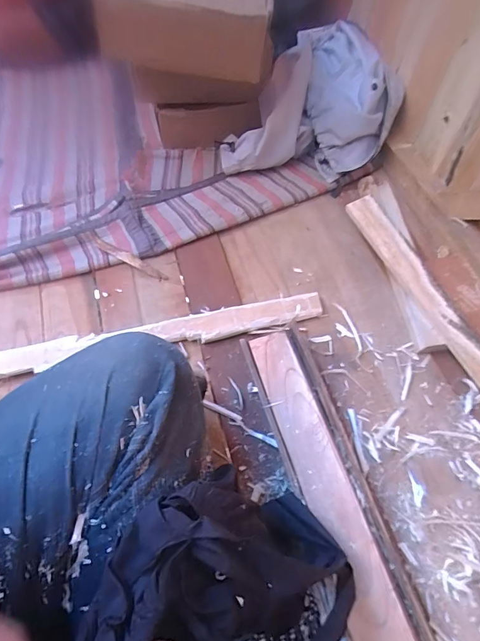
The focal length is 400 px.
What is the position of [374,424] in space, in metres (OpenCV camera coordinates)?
(0.196, 0.151, 0.574)

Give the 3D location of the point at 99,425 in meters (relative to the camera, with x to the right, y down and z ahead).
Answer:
(-0.118, 0.088, 0.332)

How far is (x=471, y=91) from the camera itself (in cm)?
72.2

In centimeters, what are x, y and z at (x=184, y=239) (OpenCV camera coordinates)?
(-10.3, -14.8, 72.8)

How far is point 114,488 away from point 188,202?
57.3 centimetres

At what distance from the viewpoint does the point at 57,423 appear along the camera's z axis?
0.335 m

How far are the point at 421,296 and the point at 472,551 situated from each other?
0.352m

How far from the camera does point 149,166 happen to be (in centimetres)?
84.2

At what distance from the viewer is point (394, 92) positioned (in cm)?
80.6

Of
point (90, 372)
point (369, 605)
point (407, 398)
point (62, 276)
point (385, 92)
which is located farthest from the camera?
point (385, 92)

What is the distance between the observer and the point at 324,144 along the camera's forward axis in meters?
0.817

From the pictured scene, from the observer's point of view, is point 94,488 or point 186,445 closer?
point 94,488

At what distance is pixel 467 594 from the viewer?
0.470 metres

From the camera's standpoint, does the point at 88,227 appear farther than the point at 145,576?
Yes

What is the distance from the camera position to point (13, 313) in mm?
649

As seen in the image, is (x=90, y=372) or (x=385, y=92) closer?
(x=90, y=372)

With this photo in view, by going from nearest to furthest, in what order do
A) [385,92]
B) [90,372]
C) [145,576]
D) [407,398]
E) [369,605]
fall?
[145,576]
[90,372]
[369,605]
[407,398]
[385,92]

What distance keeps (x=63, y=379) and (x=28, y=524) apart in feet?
0.387

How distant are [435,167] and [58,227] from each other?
75.9 centimetres

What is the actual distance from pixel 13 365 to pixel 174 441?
0.350m

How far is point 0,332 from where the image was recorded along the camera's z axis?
2.076 feet

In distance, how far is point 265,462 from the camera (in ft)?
1.772

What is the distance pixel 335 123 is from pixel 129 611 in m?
0.846
